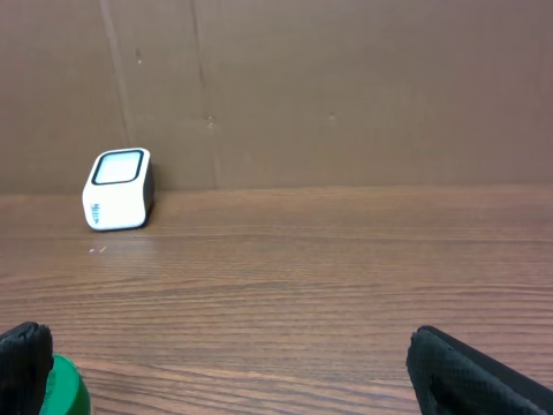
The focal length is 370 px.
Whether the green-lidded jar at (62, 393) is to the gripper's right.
No.

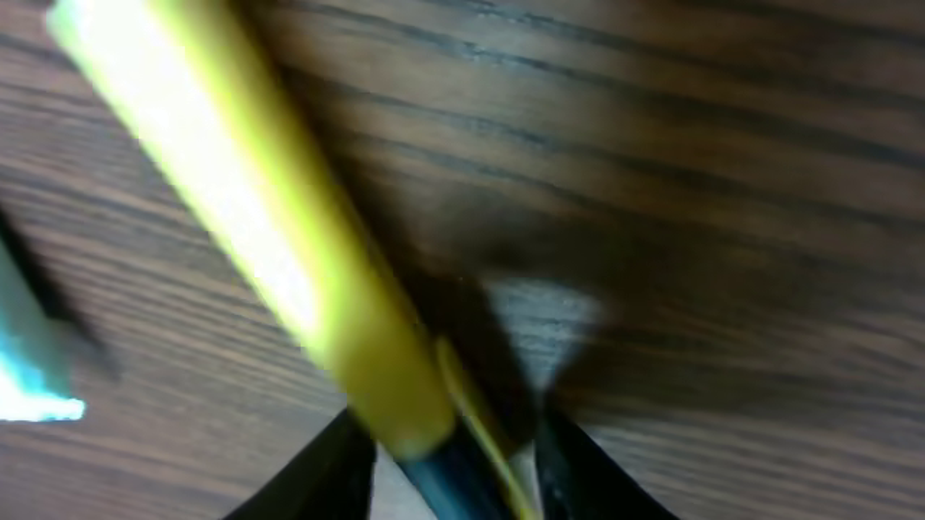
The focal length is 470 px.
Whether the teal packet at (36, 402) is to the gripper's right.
No.

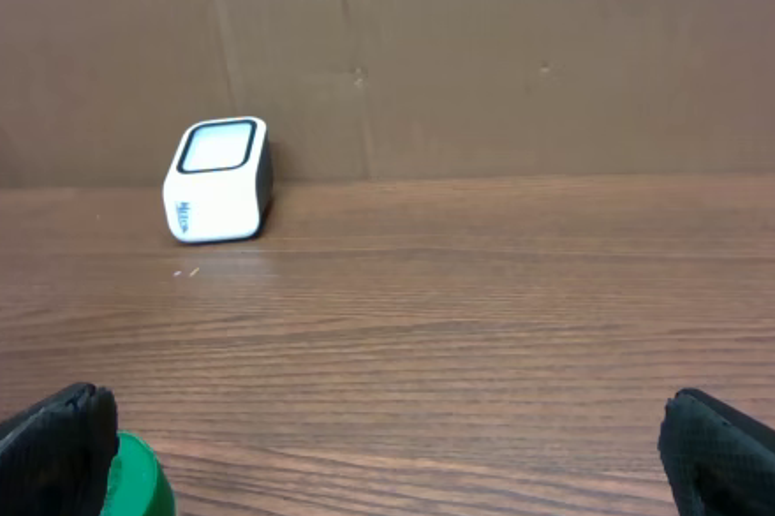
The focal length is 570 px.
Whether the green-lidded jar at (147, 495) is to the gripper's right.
No.

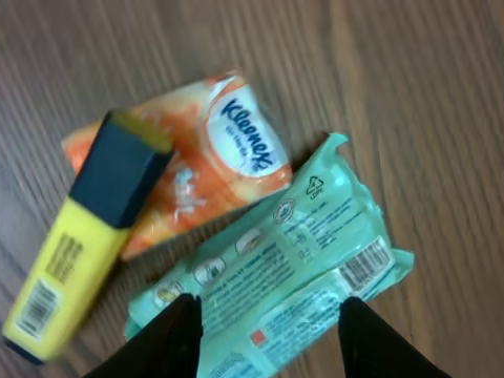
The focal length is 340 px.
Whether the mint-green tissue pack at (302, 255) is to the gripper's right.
Yes.

